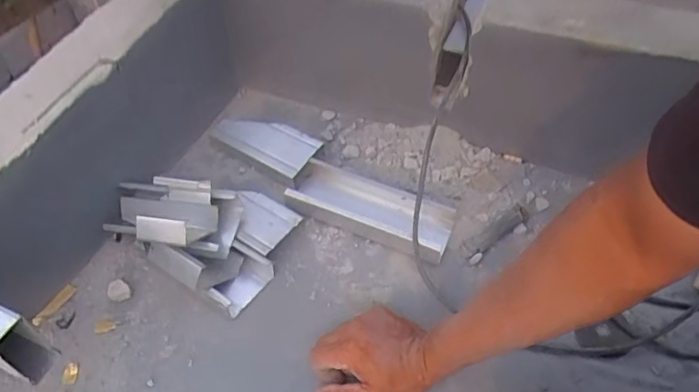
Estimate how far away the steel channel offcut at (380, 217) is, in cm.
71.6
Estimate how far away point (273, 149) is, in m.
0.765
